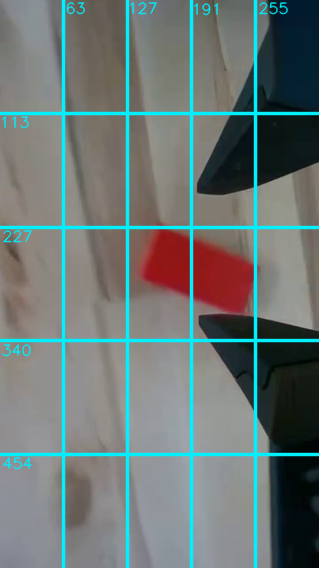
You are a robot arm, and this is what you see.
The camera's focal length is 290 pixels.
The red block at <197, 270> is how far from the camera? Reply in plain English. About 15.0 cm from the camera.
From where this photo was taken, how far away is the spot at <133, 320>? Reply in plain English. 15.9 cm, roughly.
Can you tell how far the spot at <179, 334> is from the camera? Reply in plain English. About 16.4 cm from the camera.
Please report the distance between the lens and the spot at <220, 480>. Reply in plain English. I'd estimate 16.8 cm.
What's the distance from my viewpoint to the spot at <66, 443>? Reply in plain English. The camera is 15.2 cm from the spot at <66, 443>.
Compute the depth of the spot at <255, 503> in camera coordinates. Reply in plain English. Somewhere near 17.3 cm.
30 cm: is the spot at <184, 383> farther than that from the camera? no
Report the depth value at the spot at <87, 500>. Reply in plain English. I'd estimate 15.4 cm.
